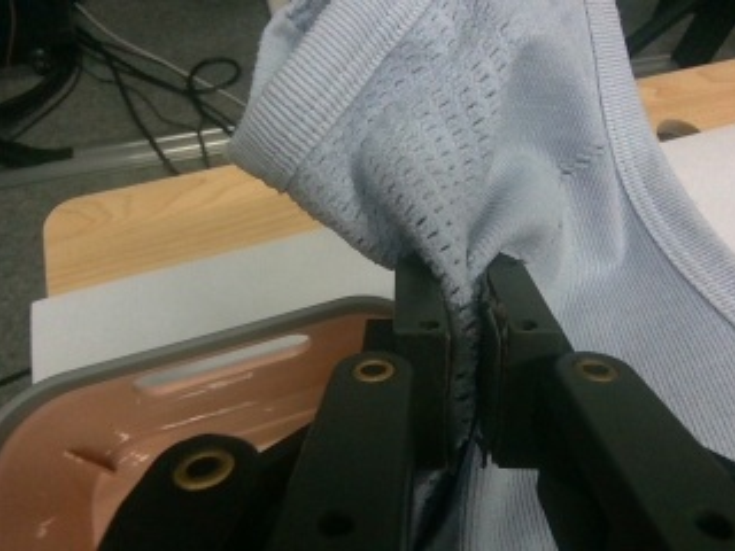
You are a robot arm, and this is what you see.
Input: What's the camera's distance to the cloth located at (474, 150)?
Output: roughly 10.2 cm
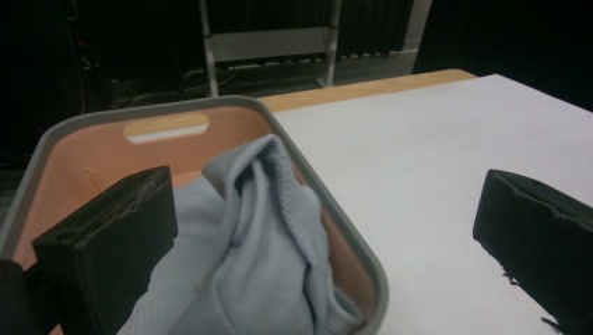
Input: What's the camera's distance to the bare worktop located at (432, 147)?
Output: roughly 42.5 cm
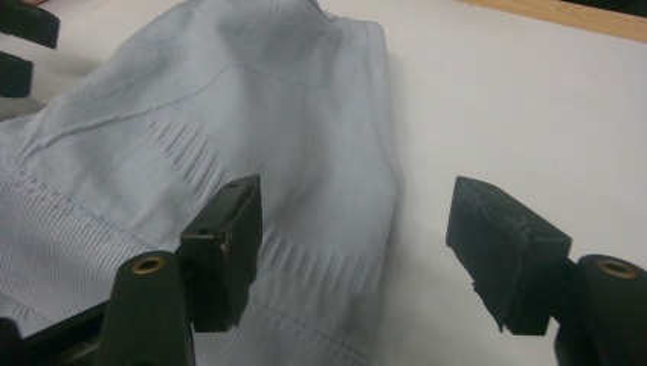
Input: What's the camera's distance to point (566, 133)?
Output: roughly 22.9 cm
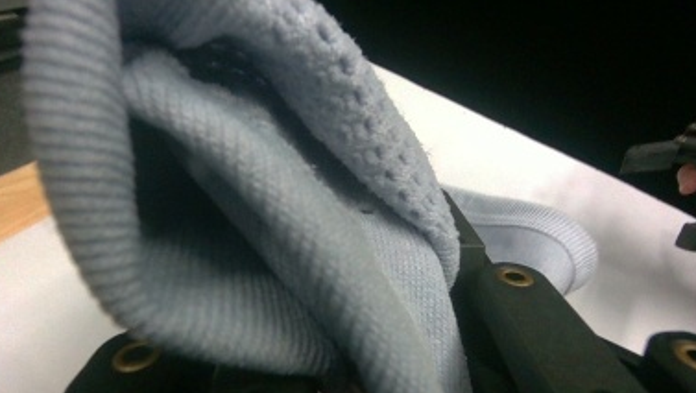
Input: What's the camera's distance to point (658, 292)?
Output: roughly 39.0 cm
